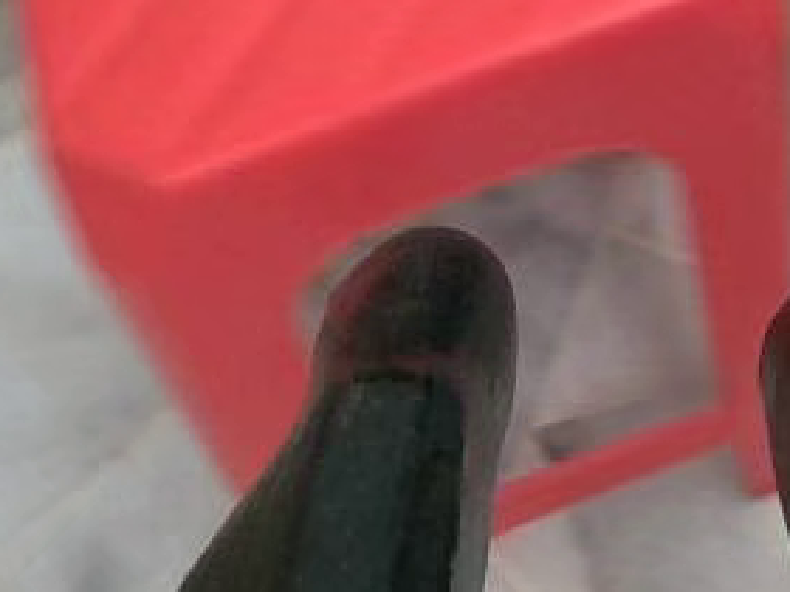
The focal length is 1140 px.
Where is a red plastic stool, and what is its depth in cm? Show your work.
Position in the image: (393, 12)
Edges: (39, 146), (789, 31)
Size in pixels = √((789 - 39)² + (146 - 31)²) = 759 px
Real size ≈ 26.6 cm
Depth = focal length · real size / size in pixels = 1140 · 26.6 / 759 = 40.0 cm
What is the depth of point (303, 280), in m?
0.410
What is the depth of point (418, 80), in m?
0.374
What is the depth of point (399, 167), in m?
0.383
